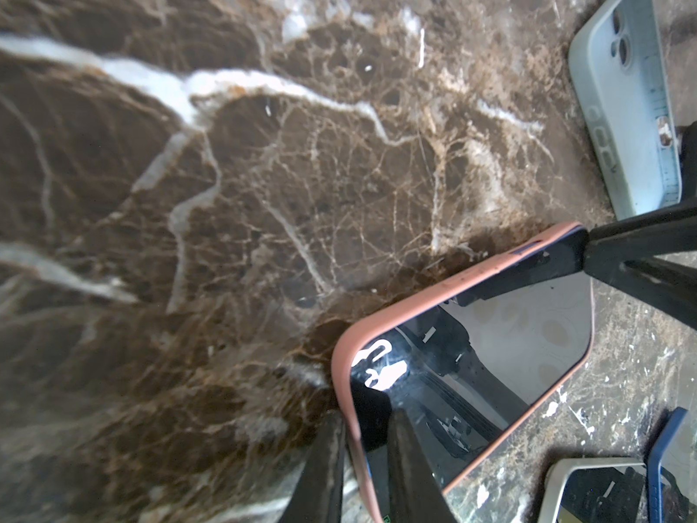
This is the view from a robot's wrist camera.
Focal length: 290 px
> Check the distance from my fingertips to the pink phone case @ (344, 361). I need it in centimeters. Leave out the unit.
2.4
